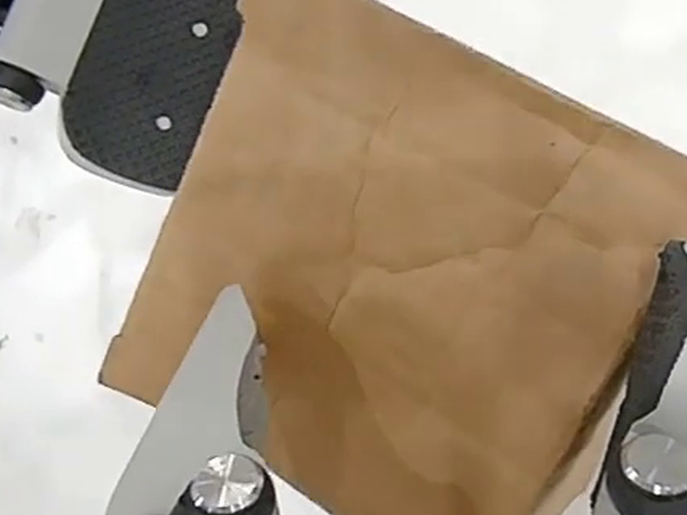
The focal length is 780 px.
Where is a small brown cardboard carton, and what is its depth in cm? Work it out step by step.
Position in the image: (429, 235)
Opposite edges: (302, 494), (509, 69)
Size in the image = √((509 − 302)² + (494 − 69)²) = 473 px
True size ≈ 7.4 cm
Distance = focal length × true size ÷ size in the image = 780 × 7.4 ÷ 473 = 12.2 cm
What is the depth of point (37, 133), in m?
0.302
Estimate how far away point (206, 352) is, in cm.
10.9
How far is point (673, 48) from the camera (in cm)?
21.4
